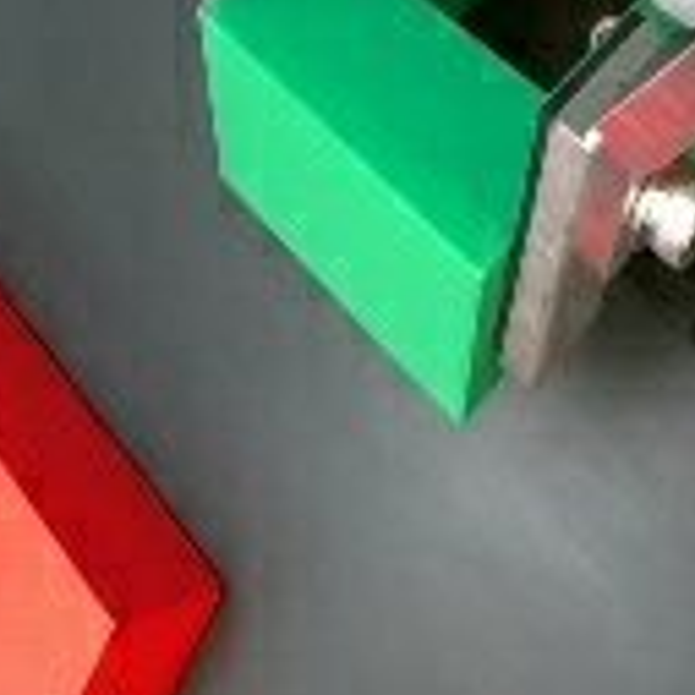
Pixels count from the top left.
As seen in the photo, which lies farther from the camera: point [281, 506] or point [352, 134]?
(1) point [352, 134] (2) point [281, 506]
=> 2
Is point [331, 396] less than 20 inches away from where the picture was taken?
(1) Yes (2) No
=> 1
Which is nearer to the camera, would you say: point [402, 495] or point [128, 35]?
(1) point [128, 35] (2) point [402, 495]
=> 2
what is distance of point [166, 621] to the camera
(1) 9 inches (2) 6 inches
=> 1
Length of the straight line joining point [402, 495] and point [166, 621]?
(1) 13 inches (2) 3 inches (3) 6 inches
=> 2
How far off is point [648, 320] from whoever took this picture?
(1) 5 inches (2) 8 inches
=> 2
I need the actual distance from point [331, 396] to point [352, 134], not the on-screen one.
(1) 8 inches (2) 4 inches (3) 1 inch (4) 2 inches
=> 2
